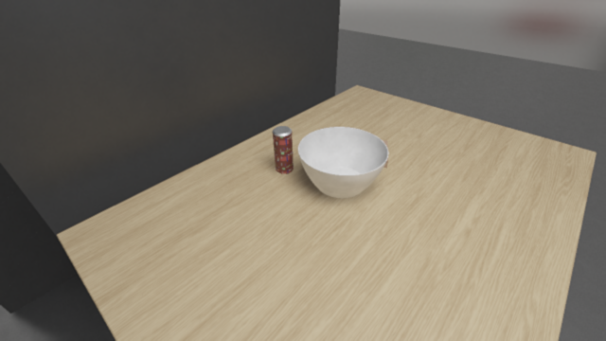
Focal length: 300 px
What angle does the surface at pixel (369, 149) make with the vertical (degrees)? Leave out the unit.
20
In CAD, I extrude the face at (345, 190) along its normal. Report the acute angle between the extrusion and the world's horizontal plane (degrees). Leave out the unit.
26
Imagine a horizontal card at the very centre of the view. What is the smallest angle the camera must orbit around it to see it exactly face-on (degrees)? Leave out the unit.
53
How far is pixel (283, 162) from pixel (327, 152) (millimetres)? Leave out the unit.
136
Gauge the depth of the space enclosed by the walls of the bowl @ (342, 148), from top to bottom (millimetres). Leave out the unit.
108
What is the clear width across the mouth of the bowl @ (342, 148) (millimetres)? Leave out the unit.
226
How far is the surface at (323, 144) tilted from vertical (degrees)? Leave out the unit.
21
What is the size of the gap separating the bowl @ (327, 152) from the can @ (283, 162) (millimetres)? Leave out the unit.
28
